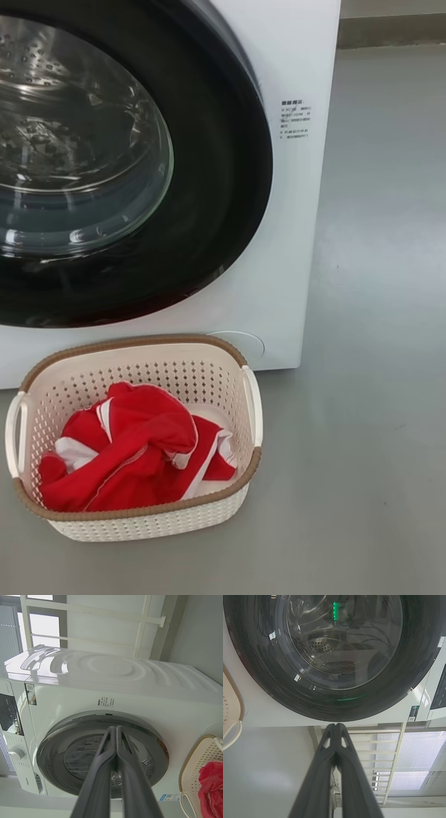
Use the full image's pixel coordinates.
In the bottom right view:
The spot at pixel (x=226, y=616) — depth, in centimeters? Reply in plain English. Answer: Seen from the camera, the spot at pixel (x=226, y=616) lies at a depth of 31.2 cm.
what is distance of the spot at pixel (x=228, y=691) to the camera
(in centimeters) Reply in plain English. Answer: From the viewpoint of this photo, the spot at pixel (x=228, y=691) is 44.9 cm away.
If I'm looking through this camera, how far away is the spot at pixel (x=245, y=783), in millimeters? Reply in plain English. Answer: Along the camera's viewing axis, the spot at pixel (x=245, y=783) is 668 mm out.
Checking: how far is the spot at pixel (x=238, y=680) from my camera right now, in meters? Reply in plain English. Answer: Seen from the camera, the spot at pixel (x=238, y=680) lies at a depth of 0.443 m.
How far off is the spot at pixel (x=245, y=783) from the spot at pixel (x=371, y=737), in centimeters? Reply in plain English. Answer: Taking depth into account, the spot at pixel (x=371, y=737) and the spot at pixel (x=245, y=783) are 140.6 cm apart.
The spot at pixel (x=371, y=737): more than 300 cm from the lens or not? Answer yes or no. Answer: no
